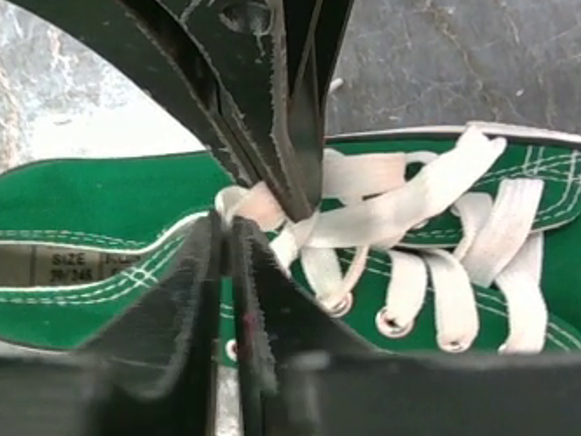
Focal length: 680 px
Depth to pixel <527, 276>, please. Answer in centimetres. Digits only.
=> 19
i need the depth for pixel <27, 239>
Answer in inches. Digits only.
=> 8
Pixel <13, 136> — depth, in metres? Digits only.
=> 0.26
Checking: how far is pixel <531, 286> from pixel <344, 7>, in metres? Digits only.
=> 0.09
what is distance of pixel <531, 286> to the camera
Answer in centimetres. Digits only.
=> 19
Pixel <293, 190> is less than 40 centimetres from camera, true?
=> yes
